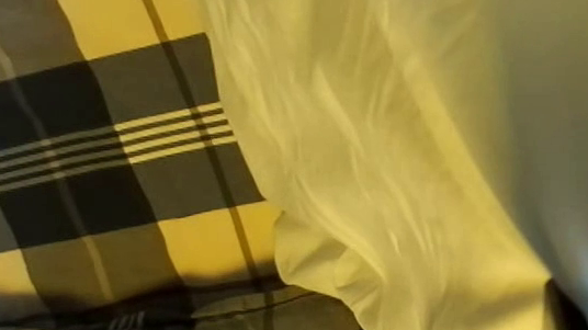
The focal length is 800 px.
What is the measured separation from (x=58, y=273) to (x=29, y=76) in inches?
7.90

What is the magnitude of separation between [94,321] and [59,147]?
0.578 feet

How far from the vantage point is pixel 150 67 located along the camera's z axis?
77.1 centimetres

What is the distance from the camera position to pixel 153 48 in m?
0.764

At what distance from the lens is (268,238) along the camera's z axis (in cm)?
78.9

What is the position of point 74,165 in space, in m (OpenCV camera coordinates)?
(-0.204, 0.003, 0.827)

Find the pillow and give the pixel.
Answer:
(403, 128)

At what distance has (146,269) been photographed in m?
0.841

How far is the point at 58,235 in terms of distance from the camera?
33.77 inches

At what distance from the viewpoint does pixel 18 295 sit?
899 millimetres

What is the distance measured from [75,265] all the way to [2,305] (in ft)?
0.346

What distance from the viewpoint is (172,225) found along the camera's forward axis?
2.677 feet

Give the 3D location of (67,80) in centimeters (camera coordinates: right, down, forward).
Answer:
(-20.0, -7.4, 80.1)

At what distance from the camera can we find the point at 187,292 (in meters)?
0.835
